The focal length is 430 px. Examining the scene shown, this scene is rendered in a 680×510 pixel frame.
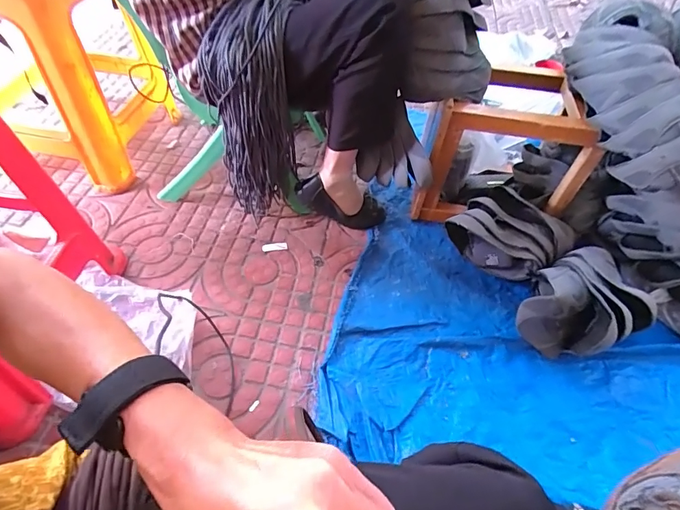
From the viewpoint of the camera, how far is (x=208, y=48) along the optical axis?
689 millimetres

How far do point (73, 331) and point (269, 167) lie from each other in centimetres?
67.9

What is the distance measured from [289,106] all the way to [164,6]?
10.66 inches

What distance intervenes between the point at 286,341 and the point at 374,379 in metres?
0.178

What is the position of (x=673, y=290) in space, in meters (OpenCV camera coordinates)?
(0.636, 0.066, 0.844)

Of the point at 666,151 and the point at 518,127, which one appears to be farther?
the point at 518,127

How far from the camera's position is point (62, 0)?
0.792m

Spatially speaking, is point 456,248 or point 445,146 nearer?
point 445,146

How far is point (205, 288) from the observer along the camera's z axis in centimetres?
85.6

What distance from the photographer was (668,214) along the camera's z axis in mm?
792

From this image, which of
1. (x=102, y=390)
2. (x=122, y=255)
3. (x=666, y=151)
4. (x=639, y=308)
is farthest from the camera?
(x=122, y=255)

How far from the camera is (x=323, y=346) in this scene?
808 millimetres

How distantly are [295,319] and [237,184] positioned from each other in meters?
0.326

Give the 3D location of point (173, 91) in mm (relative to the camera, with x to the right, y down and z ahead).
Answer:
(-445, -437, 1099)

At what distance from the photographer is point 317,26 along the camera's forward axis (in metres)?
0.686

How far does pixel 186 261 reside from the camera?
90.4 centimetres

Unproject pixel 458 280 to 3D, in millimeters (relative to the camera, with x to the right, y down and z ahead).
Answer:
(252, 53, 932)

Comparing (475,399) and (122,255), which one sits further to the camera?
(122,255)

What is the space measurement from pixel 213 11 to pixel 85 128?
1.379ft

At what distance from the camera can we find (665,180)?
685 millimetres

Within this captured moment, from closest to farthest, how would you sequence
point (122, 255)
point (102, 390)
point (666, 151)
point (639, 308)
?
point (102, 390) < point (666, 151) < point (639, 308) < point (122, 255)

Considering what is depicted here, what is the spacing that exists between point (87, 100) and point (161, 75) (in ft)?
0.990

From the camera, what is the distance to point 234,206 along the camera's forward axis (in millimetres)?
995
